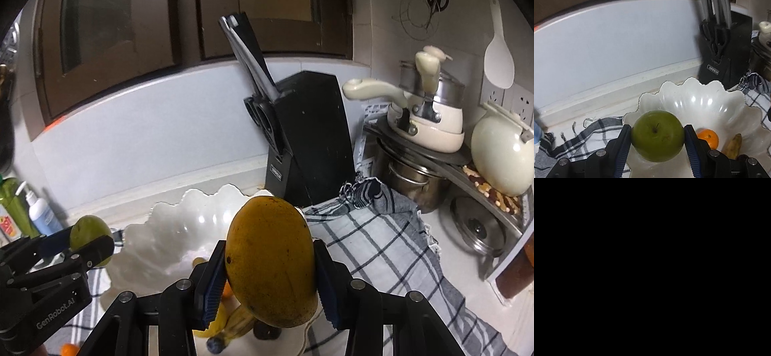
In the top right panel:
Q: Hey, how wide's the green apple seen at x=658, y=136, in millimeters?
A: 44
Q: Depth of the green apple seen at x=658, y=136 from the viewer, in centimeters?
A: 10.0
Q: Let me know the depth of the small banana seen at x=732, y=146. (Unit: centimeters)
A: 21.4
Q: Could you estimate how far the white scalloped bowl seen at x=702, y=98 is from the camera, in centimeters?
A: 30.4
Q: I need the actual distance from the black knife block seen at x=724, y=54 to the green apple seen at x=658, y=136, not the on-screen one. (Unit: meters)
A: 0.287
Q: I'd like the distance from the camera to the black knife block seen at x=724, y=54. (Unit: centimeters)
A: 29.6
